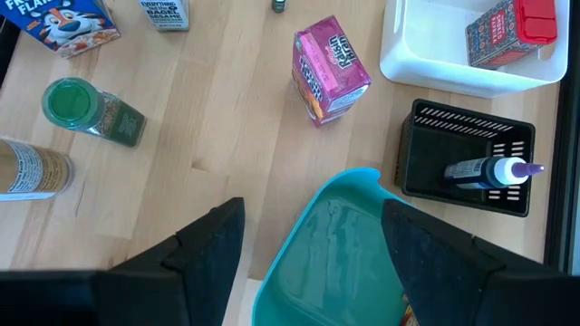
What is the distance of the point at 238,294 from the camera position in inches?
13.57

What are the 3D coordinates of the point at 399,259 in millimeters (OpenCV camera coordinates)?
(35, 31, 93)

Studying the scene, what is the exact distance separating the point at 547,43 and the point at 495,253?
39.2cm

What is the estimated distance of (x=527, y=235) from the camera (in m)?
0.390

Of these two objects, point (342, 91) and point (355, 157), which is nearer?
point (342, 91)

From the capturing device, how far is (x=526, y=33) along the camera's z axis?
12.80 inches

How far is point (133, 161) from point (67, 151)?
7.7 centimetres

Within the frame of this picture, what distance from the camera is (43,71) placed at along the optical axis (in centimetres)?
34.8

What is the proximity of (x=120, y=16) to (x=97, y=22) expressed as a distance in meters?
0.051

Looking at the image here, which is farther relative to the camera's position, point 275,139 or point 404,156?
point 275,139

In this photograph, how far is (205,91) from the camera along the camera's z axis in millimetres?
366

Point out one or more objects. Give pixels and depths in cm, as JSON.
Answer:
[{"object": "teal basket", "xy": [335, 244], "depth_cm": 35.8}]

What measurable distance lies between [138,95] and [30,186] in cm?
14.6

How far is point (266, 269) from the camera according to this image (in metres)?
0.351

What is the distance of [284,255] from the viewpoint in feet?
1.150

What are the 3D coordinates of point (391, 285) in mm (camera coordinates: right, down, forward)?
(126, 152, 360)

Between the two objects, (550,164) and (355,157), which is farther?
(550,164)

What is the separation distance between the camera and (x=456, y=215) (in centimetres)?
38.3
